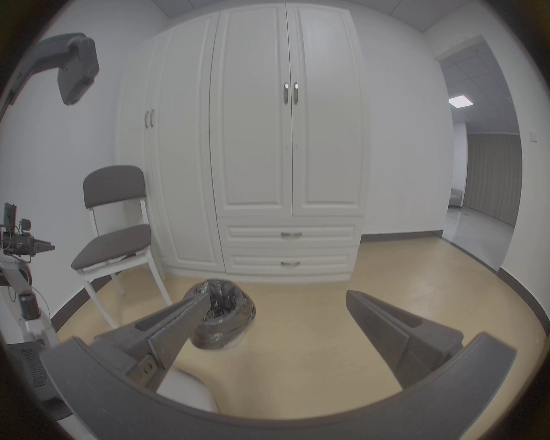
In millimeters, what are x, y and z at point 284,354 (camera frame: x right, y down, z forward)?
(36, 540, 471)

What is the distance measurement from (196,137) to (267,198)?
0.49m

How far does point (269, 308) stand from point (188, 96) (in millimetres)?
1192

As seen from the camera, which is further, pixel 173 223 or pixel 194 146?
pixel 173 223

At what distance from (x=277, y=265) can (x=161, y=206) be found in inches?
30.88

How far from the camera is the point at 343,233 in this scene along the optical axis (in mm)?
764

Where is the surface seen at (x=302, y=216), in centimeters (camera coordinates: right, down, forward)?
(14.1, -2.0, 74.3)

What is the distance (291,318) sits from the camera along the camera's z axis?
0.65m

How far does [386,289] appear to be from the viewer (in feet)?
2.45

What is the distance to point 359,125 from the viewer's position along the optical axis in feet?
1.91

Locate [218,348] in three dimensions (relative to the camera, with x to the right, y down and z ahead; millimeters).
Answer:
(-204, 459, 409)

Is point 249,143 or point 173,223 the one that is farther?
point 173,223

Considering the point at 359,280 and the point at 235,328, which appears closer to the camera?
the point at 235,328

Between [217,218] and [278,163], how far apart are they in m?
0.42

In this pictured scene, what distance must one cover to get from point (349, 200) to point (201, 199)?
30.46 inches

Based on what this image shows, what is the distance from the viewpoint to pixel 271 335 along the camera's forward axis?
0.56 meters

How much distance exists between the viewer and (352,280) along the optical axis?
0.87 metres

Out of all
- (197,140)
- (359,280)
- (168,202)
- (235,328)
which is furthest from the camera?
(359,280)

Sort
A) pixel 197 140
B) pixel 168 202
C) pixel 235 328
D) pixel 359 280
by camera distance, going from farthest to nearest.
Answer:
pixel 359 280 > pixel 168 202 > pixel 197 140 > pixel 235 328

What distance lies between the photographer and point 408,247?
1.19 metres

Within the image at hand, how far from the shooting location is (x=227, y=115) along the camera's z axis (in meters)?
0.60

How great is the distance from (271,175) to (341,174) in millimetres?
340

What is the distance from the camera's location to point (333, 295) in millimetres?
776
